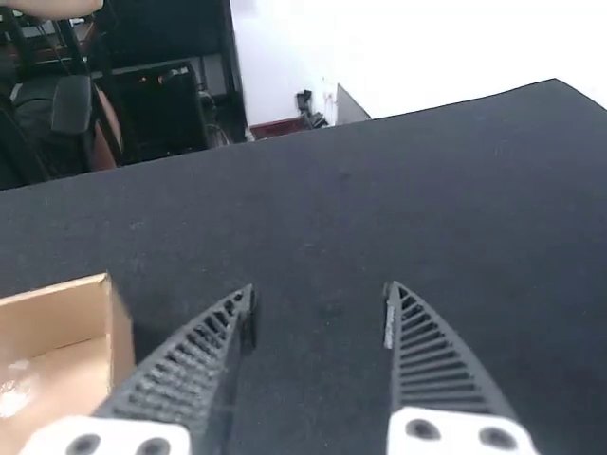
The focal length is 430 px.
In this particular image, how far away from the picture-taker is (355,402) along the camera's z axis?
9.43 inches

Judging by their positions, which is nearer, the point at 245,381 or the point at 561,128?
the point at 245,381

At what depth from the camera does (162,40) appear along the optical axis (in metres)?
1.547

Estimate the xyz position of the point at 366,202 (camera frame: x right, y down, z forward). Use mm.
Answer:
(57, -17, 355)

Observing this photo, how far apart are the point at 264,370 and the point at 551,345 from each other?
16.9 cm

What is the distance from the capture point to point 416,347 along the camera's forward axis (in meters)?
0.101

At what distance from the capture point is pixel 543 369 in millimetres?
242

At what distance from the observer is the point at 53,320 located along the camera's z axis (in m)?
0.269

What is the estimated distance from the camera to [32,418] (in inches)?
9.89

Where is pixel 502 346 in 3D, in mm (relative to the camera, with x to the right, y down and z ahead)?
(120, 73, 254)

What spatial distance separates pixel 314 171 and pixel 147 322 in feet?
0.630

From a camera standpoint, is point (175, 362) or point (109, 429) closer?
point (109, 429)

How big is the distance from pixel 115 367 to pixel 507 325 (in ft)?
0.746

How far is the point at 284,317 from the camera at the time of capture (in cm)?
28.4

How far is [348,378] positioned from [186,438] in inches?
7.43

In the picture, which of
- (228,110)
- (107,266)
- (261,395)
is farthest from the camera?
(228,110)

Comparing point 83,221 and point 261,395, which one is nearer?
point 261,395

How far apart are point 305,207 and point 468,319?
0.501 feet

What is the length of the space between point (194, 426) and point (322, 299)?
0.213 metres

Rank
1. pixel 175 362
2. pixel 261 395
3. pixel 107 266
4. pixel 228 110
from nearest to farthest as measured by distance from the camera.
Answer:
1. pixel 175 362
2. pixel 261 395
3. pixel 107 266
4. pixel 228 110

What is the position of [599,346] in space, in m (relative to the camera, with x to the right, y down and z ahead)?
(0.174, 0.071, 0.247)

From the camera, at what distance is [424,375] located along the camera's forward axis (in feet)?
0.304

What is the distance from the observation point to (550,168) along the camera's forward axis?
36.4 centimetres
